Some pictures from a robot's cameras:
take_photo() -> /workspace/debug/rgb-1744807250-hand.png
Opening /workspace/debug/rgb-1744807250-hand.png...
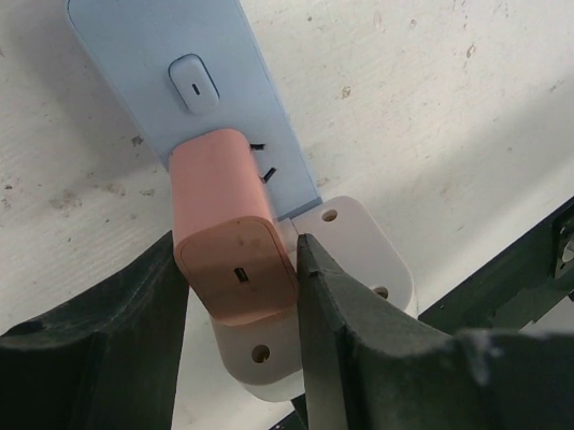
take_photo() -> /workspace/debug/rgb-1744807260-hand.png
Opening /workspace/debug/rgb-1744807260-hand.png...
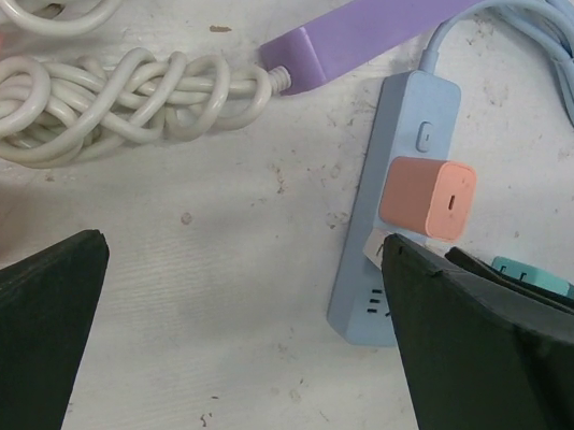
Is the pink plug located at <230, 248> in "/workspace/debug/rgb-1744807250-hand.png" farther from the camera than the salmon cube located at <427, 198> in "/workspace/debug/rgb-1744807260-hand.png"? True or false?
false
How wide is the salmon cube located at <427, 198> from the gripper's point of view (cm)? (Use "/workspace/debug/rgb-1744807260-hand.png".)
approximately 5.0 centimetres
